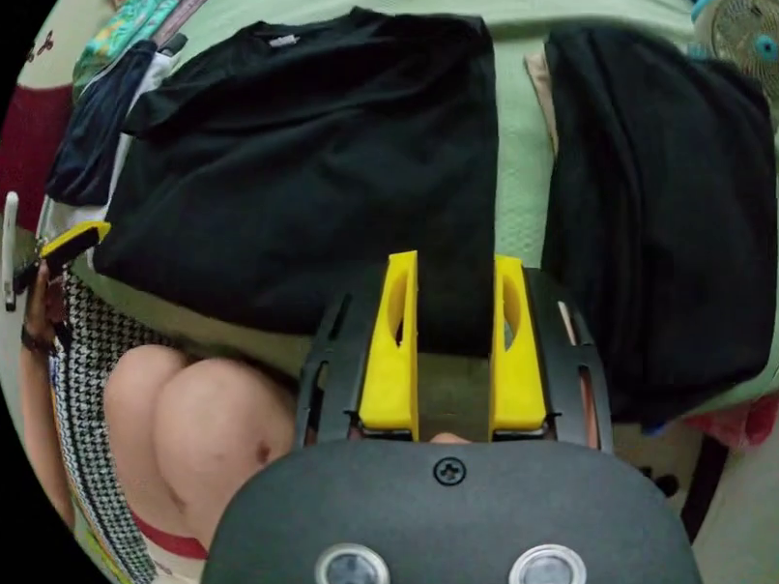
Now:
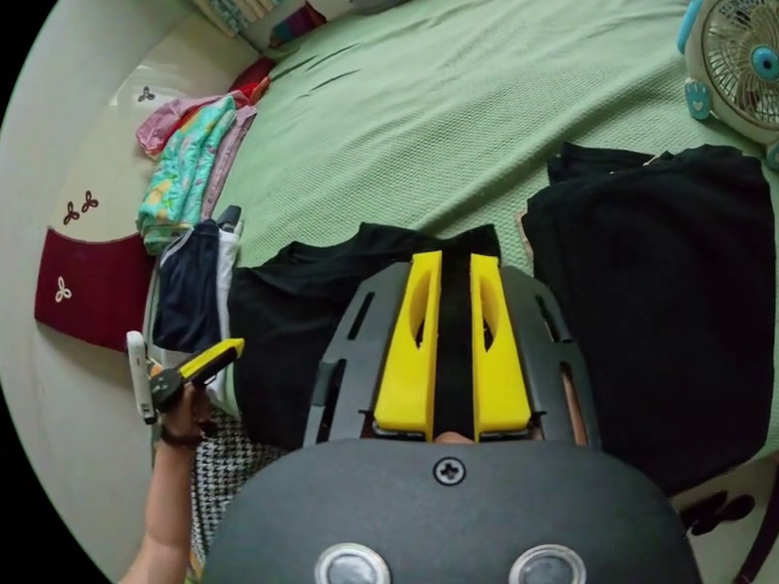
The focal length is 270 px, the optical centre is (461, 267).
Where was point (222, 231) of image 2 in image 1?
[159, 54]
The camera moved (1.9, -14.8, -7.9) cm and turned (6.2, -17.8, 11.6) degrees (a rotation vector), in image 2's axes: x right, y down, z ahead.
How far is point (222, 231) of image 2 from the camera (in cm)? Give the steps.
Match in image 1: (159, 54)
Lens distortion: too large to triangulate
Depth by eye: about 43.4 cm
